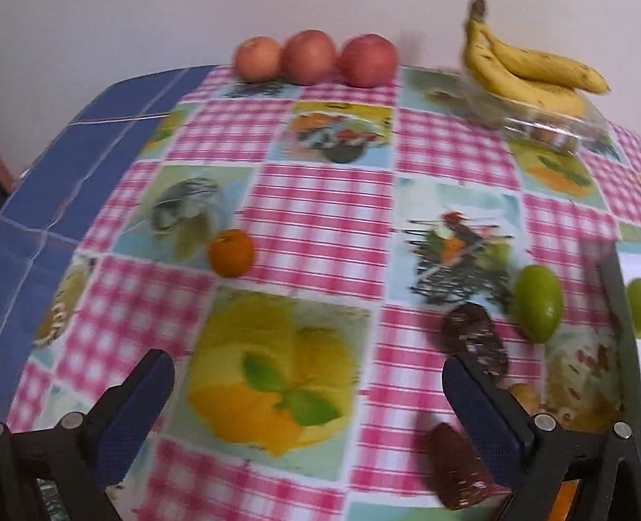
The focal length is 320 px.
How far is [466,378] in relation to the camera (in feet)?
0.291

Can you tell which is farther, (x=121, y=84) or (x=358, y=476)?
(x=121, y=84)

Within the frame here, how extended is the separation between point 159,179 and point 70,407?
23.8 cm

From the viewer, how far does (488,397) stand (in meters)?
0.077

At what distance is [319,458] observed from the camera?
16.4 cm

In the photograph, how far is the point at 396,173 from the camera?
0.902 ft

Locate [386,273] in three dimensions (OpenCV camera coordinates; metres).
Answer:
(0.047, 0.009, 0.228)

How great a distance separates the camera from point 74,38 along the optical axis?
40.8 cm

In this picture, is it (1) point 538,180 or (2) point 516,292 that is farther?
(1) point 538,180

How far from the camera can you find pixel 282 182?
11.05 inches

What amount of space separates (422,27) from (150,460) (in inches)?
22.20

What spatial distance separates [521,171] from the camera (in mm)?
268

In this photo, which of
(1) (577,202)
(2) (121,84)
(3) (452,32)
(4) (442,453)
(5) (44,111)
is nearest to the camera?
(4) (442,453)

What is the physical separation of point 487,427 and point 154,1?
0.657 metres

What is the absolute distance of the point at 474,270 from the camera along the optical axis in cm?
22.4

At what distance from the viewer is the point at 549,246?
0.227m

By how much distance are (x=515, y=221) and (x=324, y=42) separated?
30.9 centimetres

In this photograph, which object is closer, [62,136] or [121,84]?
[62,136]

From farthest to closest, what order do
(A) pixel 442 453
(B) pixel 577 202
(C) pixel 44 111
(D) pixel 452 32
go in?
(C) pixel 44 111 → (D) pixel 452 32 → (B) pixel 577 202 → (A) pixel 442 453

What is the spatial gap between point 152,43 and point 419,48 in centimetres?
46.1

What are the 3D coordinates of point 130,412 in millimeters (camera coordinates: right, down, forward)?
(-52, 42, 71)

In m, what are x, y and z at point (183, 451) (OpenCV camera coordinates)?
(-0.085, 0.122, 0.166)
